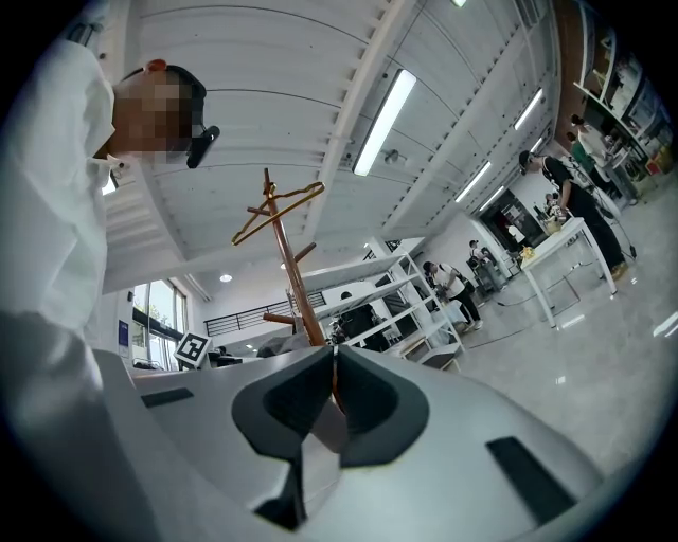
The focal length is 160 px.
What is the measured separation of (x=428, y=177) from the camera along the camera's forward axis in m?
2.57

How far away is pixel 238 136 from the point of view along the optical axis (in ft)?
3.73

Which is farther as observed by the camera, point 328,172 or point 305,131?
point 328,172

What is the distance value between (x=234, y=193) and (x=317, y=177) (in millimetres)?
1086

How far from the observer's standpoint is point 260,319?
6894 millimetres

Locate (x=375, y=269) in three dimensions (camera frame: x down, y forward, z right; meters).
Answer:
(0.016, 2.737, 0.619)

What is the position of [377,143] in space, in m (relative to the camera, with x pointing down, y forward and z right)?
(-1.357, 1.451, 0.409)

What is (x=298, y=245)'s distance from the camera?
2.80 meters

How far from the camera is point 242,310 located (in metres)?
6.73

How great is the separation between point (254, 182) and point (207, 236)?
1114 millimetres

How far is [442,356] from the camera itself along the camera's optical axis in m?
1.46

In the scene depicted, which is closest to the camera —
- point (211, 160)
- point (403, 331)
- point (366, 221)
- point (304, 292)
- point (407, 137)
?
point (304, 292)

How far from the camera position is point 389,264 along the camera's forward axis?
2823 millimetres

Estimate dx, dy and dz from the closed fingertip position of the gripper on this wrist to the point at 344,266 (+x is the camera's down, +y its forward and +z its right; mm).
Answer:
(-82, 1983, 71)

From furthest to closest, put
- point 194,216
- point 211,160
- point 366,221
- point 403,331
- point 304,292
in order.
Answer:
point 403,331, point 366,221, point 194,216, point 211,160, point 304,292

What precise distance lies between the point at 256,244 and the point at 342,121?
214.6 centimetres

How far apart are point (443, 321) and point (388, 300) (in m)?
3.11

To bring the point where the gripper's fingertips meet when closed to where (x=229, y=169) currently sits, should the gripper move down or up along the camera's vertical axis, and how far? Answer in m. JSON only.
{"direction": "up", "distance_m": 1.134}

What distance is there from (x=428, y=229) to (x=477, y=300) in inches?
111.64

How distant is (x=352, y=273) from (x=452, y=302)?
6.400ft

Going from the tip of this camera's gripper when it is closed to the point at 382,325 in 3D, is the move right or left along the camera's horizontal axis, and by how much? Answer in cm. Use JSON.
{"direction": "right", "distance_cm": 50.8}

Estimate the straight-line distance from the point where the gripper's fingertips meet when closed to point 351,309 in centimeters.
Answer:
236.4

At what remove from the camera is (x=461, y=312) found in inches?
94.19

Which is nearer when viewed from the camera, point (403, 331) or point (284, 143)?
point (284, 143)

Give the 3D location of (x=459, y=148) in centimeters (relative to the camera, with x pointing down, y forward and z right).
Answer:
(-238.9, 229.1, 237.5)

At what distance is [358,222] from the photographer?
130.74 inches

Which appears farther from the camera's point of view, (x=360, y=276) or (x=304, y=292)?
(x=360, y=276)
